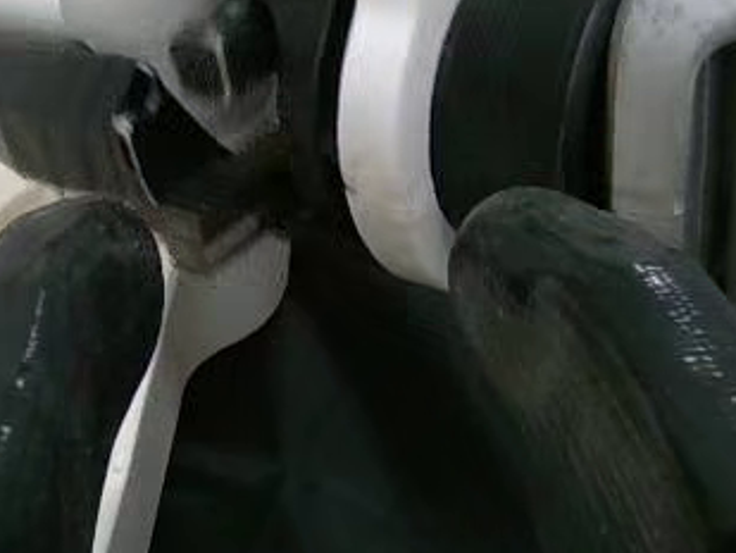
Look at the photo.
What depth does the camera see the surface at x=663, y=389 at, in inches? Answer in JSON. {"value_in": 2.7}
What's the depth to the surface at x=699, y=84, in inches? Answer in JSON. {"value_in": 4.1}
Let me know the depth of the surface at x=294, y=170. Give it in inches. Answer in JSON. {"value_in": 5.6}
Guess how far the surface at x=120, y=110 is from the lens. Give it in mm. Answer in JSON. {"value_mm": 127}
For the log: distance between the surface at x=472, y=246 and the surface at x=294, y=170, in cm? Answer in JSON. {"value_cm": 5.1}
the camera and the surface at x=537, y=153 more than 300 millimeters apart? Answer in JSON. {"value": false}
